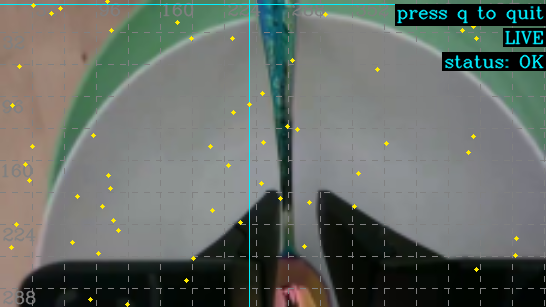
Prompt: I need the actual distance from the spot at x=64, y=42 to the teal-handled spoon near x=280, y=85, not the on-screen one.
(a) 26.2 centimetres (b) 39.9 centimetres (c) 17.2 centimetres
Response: c

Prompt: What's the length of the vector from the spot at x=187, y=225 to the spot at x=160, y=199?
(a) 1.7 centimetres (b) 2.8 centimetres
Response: a

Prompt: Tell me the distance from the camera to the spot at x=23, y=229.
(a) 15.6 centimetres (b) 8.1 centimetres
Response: a

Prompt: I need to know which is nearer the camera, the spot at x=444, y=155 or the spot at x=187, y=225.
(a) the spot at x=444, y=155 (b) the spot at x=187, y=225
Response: a

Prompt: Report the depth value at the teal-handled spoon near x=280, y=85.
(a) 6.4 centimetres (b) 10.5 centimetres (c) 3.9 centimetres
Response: b

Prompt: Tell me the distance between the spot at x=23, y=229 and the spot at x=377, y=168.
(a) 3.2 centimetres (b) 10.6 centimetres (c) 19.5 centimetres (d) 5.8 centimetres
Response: c

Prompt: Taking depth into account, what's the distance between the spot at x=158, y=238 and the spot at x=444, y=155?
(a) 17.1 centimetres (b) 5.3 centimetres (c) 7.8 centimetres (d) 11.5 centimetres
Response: d

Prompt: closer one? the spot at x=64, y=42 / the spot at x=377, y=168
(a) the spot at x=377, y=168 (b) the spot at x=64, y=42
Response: a

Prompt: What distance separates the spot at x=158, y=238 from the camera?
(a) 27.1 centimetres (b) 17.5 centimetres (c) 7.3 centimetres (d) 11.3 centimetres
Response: d

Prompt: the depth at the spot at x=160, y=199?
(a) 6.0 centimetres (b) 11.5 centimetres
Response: b

